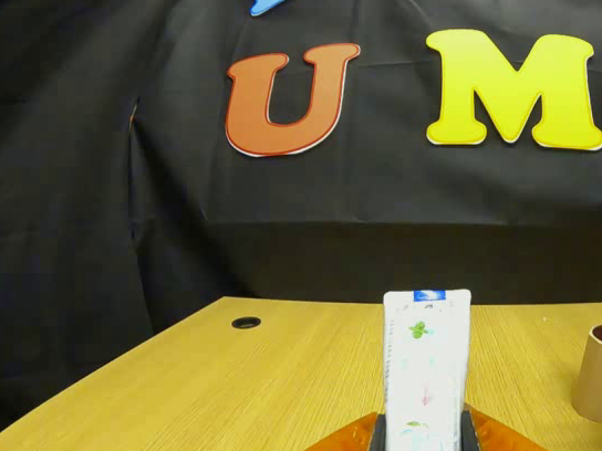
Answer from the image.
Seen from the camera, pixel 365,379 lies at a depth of 0.38 m.
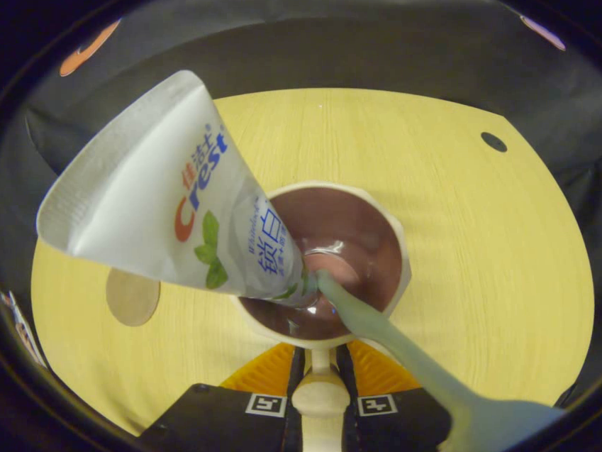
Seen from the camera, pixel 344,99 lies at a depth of 0.33 m.
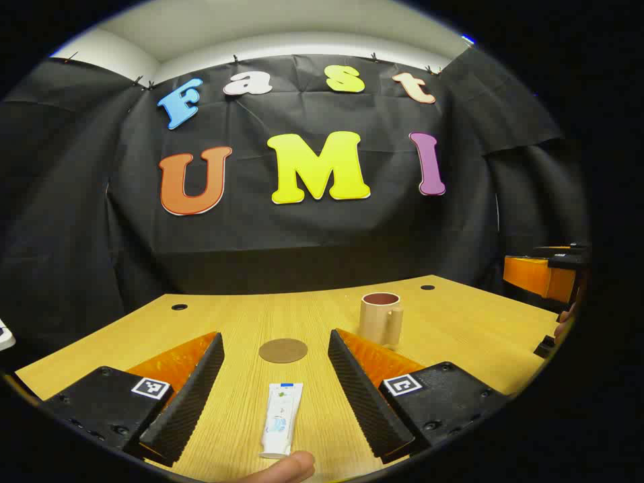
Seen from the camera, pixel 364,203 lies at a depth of 0.74 m.
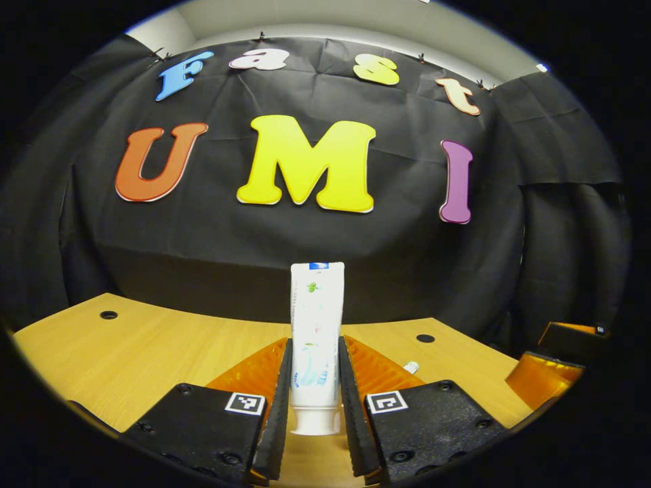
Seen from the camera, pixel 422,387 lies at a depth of 0.06 m.
